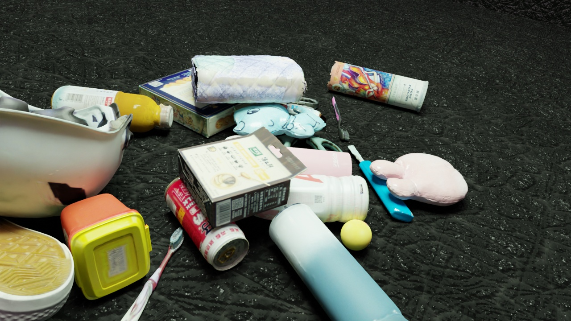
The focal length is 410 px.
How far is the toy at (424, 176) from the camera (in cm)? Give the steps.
Edges: (370, 169), (467, 185)
Physical size ≈ 15.7 cm
Apparent size = √((467 - 370)² + (185 - 169)²) = 98 px
Distance = focal length × physical size / apparent size = 410 × 15.7 / 98 = 65.7 cm
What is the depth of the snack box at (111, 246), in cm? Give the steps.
Edges: (96, 195), (120, 289)
Physical size ≈ 10.6 cm
Apparent size = √((120 - 96)² + (289 - 195)²) = 97 px
Distance = focal length × physical size / apparent size = 410 × 10.6 / 97 = 44.8 cm
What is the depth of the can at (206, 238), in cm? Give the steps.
Edges: (175, 178), (238, 263)
Physical size ≈ 13.3 cm
Apparent size = √((238 - 175)² + (263 - 178)²) = 106 px
Distance = focal length × physical size / apparent size = 410 × 13.3 / 106 = 51.4 cm
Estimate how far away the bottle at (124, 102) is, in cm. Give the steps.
Edges: (56, 89), (172, 123)
Physical size ≈ 20.4 cm
Apparent size = √((172 - 56)² + (123 - 89)²) = 121 px
Distance = focal length × physical size / apparent size = 410 × 20.4 / 121 = 69.1 cm
